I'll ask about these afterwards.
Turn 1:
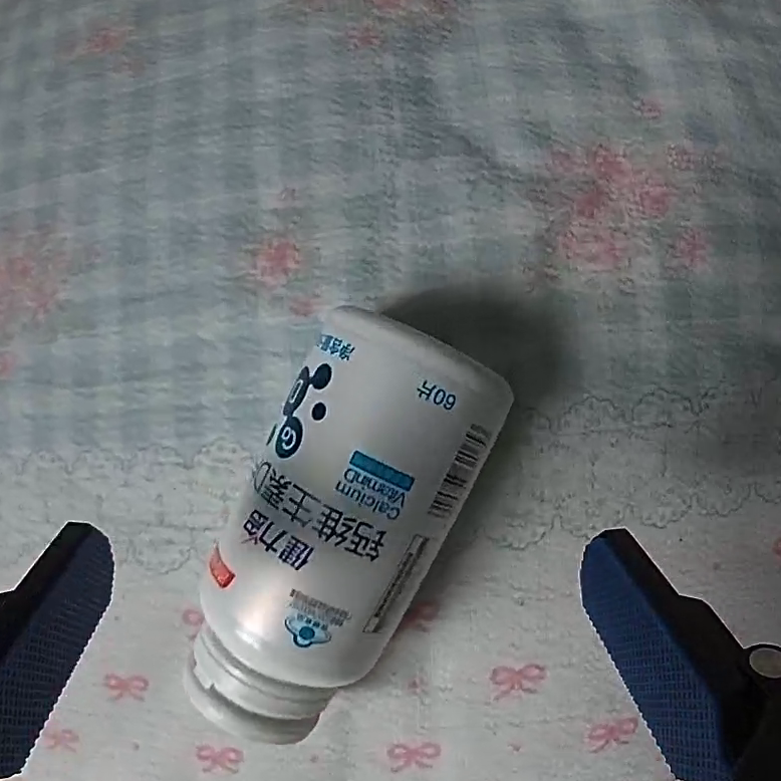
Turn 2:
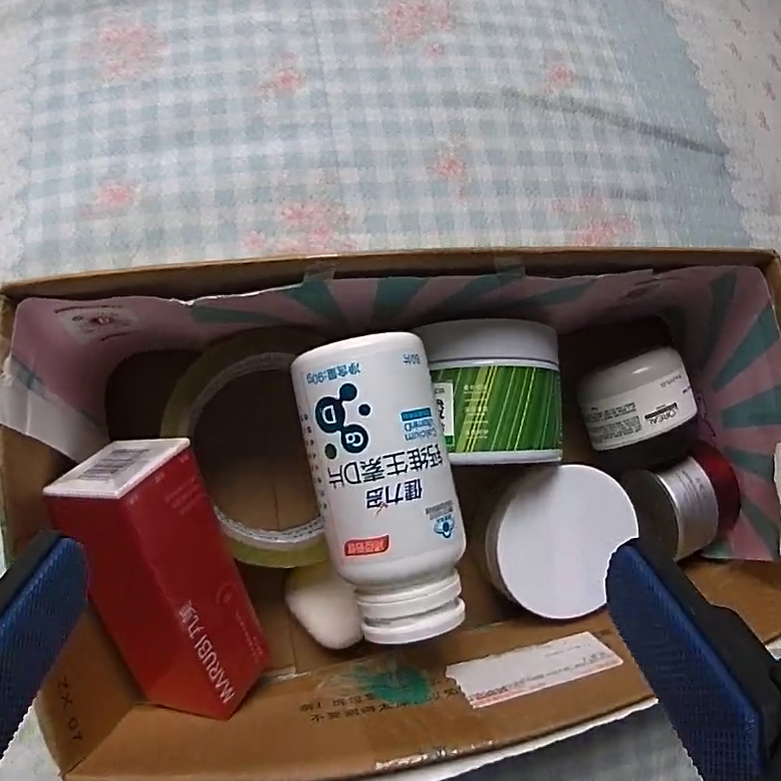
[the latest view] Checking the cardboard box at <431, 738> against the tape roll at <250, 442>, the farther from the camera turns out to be the tape roll.
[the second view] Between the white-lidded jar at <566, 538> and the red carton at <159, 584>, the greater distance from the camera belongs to the white-lidded jar.
